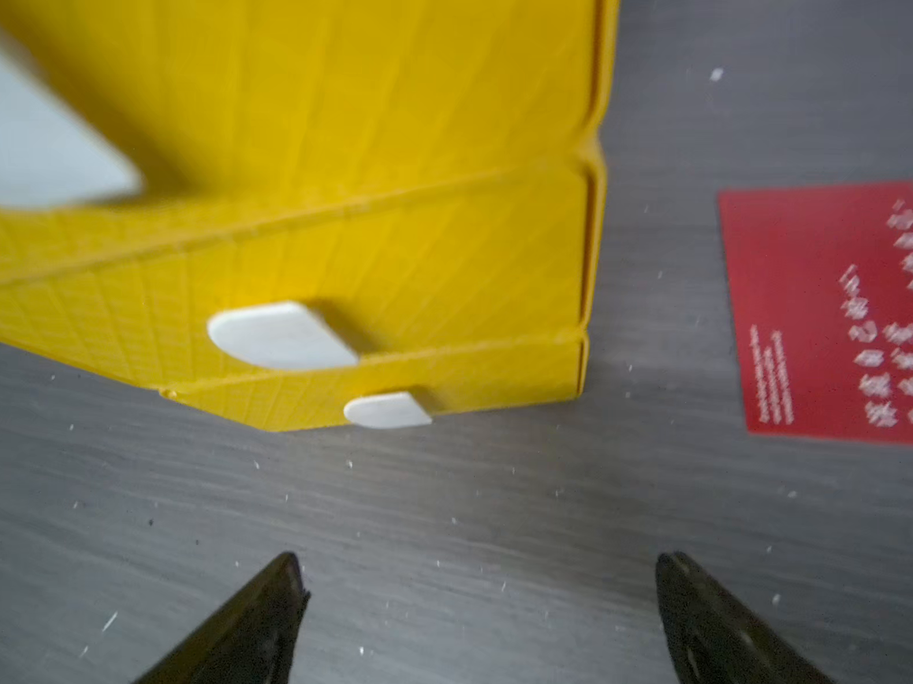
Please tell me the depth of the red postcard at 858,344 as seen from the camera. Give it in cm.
18.6
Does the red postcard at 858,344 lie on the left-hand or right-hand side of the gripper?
right
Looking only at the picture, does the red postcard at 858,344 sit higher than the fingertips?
yes
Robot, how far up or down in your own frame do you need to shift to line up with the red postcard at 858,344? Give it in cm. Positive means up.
0.7
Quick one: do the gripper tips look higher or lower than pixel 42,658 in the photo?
higher
